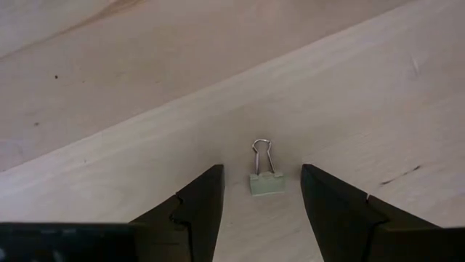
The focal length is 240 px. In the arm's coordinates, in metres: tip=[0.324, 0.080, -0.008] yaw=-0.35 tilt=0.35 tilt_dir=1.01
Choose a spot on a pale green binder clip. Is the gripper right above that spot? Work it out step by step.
Pale green binder clip: at (265, 178)
Going straight down, the gripper lands at: (255, 173)
Error right in the image ≈ 0.005 m
Error up in the image ≈ -0.002 m
Image right, in the arm's axes = (cos(yaw), sin(yaw)) = (cos(-0.35), sin(-0.35)) = (0.939, -0.343)
Image up, in the arm's axes = (-sin(yaw), cos(yaw)) = (0.343, 0.939)
Move = error right × image right + error up × image up = 0.005 × (0.939, -0.343) + (-0.002) × (0.343, 0.939) = (0.004, -0.004) m
New position = tip + move = (0.324, 0.080) + (0.004, -0.004) = (0.328, 0.076) m
Length of the move = √(0.004² + (-0.004)²) = 0.006 m
Lined up (within 0.02 m)? 0.006 < 0.02, so yes
